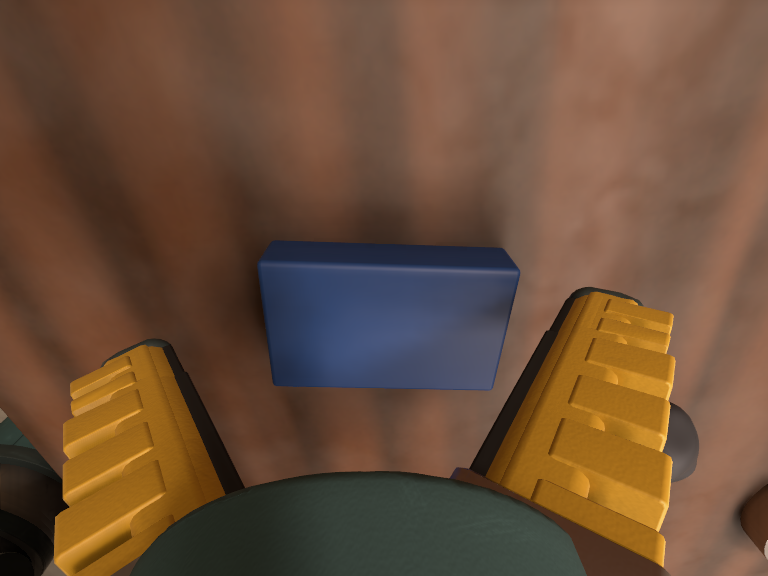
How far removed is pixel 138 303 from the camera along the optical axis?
156 mm

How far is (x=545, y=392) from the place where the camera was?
7.3 cm

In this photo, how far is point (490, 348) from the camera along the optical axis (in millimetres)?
144

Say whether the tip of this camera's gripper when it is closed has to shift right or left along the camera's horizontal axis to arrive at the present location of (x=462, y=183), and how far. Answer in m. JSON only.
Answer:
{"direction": "right", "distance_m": 0.032}

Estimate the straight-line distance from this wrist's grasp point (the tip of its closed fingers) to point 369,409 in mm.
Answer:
81

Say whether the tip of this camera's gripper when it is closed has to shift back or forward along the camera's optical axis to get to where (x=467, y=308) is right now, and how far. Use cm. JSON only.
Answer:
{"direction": "forward", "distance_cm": 1.8}

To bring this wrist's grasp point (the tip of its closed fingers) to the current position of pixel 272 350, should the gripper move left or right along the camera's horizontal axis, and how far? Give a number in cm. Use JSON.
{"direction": "left", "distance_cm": 3.8}

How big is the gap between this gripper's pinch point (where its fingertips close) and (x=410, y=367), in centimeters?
3.6

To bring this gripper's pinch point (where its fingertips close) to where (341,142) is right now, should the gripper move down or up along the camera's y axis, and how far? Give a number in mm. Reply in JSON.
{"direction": "up", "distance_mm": 70}

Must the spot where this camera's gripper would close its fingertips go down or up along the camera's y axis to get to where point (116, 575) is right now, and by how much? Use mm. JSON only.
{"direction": "down", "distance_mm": 18}

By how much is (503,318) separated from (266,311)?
8.5 cm

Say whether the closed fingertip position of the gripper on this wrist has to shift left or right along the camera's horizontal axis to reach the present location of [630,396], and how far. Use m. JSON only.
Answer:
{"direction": "right", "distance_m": 0.048}

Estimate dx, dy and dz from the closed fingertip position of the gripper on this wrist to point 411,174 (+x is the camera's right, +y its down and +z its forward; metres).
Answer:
(0.014, -0.060, 0.016)

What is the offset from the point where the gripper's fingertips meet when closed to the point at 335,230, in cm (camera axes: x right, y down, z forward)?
(-1.4, -4.2, 2.6)

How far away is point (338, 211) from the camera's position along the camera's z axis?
139 mm

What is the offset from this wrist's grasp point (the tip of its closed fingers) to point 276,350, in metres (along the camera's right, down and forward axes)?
(-0.037, 0.003, 0.026)

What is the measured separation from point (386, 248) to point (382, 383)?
5.4 centimetres

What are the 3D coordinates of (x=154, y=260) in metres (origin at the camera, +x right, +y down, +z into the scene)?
(-0.089, -0.011, 0.147)

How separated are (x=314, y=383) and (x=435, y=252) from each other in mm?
70

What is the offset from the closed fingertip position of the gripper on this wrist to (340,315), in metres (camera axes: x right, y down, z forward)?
(-0.012, -0.011, 0.019)
